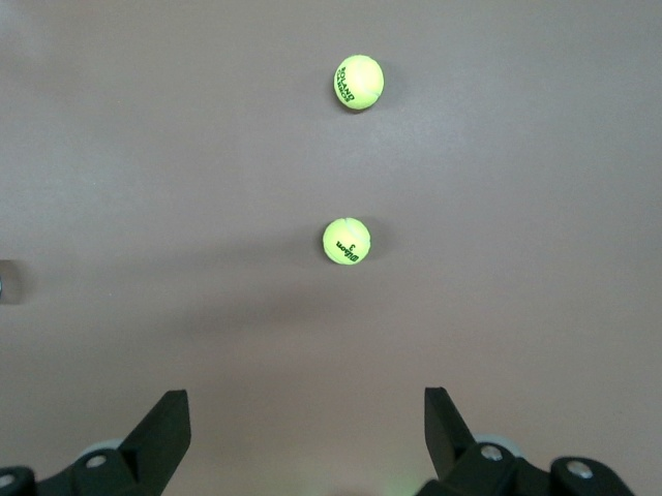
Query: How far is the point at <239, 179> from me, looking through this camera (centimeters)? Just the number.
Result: 60.6
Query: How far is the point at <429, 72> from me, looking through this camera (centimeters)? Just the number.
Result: 57.2
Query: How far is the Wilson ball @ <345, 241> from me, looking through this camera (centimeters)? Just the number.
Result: 55.8
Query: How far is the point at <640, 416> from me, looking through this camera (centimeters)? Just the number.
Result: 64.8
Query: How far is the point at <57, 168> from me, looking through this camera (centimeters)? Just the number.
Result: 61.1
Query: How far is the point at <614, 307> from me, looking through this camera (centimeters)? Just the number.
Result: 62.0
